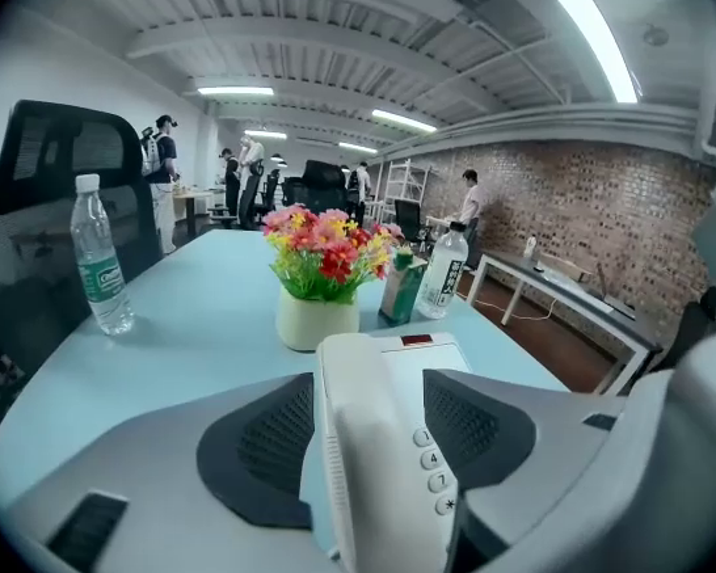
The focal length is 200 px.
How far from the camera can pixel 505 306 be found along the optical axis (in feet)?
6.956

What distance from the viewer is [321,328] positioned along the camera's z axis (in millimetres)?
250

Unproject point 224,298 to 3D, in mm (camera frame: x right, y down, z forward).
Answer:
(-251, 25, 339)

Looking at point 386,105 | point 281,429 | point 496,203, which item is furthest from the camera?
point 386,105

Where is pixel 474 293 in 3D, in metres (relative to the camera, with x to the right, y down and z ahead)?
(0.874, 0.058, 1.352)

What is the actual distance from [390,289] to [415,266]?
0.197ft

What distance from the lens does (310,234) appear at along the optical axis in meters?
0.186

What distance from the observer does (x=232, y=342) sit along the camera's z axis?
0.828ft

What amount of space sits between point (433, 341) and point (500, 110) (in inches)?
160.23

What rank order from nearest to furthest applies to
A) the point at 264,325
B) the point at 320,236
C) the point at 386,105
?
the point at 320,236, the point at 264,325, the point at 386,105

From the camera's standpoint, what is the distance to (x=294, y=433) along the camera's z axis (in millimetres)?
75

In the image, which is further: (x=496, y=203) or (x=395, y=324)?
(x=496, y=203)

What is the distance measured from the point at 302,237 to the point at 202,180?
4.593 m

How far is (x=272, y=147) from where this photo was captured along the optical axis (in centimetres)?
434.2

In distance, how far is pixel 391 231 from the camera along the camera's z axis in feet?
0.831

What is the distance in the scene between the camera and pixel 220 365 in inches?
8.55

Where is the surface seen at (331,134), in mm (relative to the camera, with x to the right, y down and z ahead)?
(-768, -3989, 4375)

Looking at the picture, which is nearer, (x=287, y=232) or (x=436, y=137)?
(x=287, y=232)

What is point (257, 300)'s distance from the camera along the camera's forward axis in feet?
1.150

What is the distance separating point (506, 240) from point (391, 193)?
3267 millimetres

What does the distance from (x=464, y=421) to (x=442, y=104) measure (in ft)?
14.632

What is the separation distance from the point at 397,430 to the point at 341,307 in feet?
0.532

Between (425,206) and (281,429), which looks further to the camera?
(425,206)
